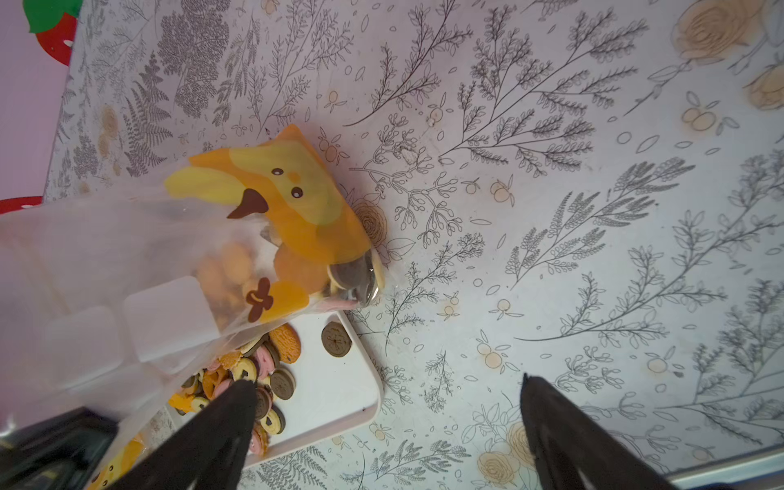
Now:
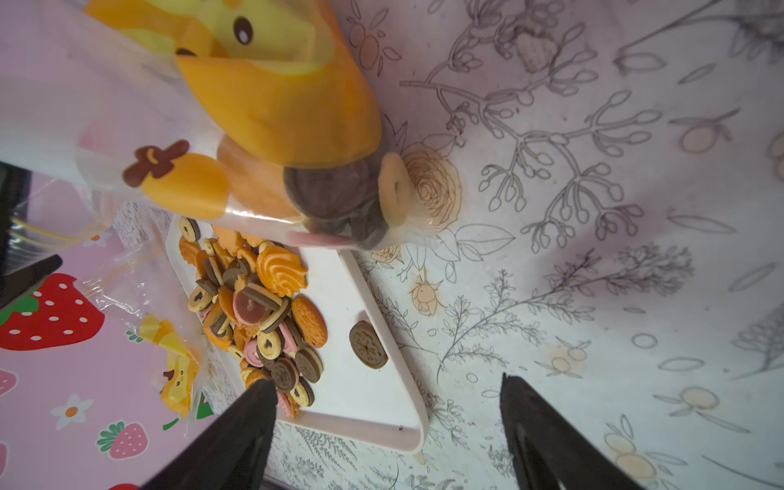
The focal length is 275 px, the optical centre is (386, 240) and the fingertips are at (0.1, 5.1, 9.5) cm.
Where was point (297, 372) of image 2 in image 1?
[270, 398]
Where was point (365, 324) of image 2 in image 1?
[333, 323]
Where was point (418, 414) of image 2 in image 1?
[377, 386]
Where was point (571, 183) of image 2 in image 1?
[433, 211]
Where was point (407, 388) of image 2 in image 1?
[368, 366]
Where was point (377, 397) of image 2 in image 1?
[343, 387]
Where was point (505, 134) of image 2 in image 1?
[402, 191]
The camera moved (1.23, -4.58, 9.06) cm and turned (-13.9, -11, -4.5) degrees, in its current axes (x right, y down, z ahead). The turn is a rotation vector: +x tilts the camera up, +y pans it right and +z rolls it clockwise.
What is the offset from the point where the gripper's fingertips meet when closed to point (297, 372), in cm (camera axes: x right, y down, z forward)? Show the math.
Same point in image 1: (270, 398)
Lens distortion: small
With the camera's turn undone = (270, 398) rotated by (13.9, 11, 4.5) degrees = (328, 306)
Shift in y = 306 - 372 = -66 px
Pixels from centre = 306 - 240 = 66 px
Depth = (focal length × move down - pixels from centre × move ahead) / shift = (275 × (-4.58) - 66 × 9.06) / (-66) = (-1259.5 - 597.96) / (-66) = -1857.46 / (-66) = 28.1 cm
Right of the camera ≈ -9.2 cm
Down from the camera ≈ 12.7 cm
Offset = (right, down, depth) - fingertips = (-9.2, 12.7, 28.1) - (0.1, 5.1, 9.5) = (-9.3, 7.6, 18.6) cm
Is that point where the fingertips would close? no
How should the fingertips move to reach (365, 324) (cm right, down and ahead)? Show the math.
Same point in image 1: (333, 323)
Lens distortion: small
With the camera's turn undone = (333, 323) rotated by (13.9, 11, 4.5) degrees = (384, 251)
Shift in y = 251 - 324 = -73 px
Pixels from centre = 251 - 240 = 11 px
Depth = (focal length × move down - pixels from centre × move ahead) / shift = (275 × (-4.58) - 11 × 9.06) / (-73) = (-1259.5 - 99.66) / (-73) = -1359.16 / (-73) = 18.6 cm
Right of the camera ≈ -1.4 cm
Down from the camera ≈ 5.3 cm
Offset = (right, down, depth) - fingertips = (-1.4, 5.3, 18.6) - (0.1, 5.1, 9.5) = (-1.5, 0.2, 9.1) cm
Is that point where the fingertips would close? no
